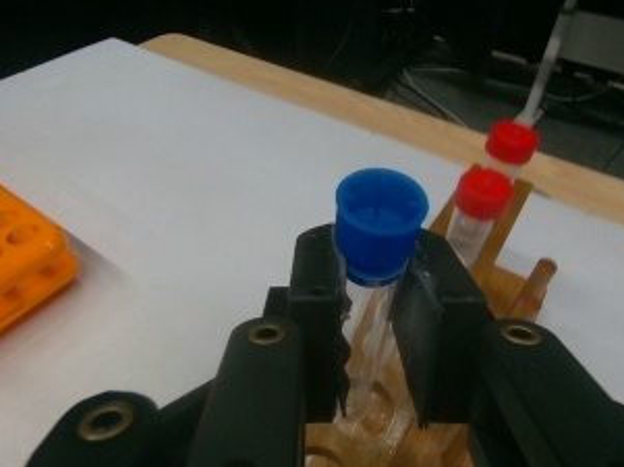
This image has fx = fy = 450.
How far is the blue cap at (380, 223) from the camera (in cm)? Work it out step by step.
True size: about 1.9 cm
Endpoints: (377, 286), (384, 170)
Apparent size = sqrt((384 - 377)^2 + (286 - 170)^2) = 116 px
Distance = focal length * true size / apparent size = 450 * 1.9 / 116 = 7.4 cm
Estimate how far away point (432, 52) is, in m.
2.074
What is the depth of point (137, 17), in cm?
136.5
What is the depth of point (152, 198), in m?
0.366
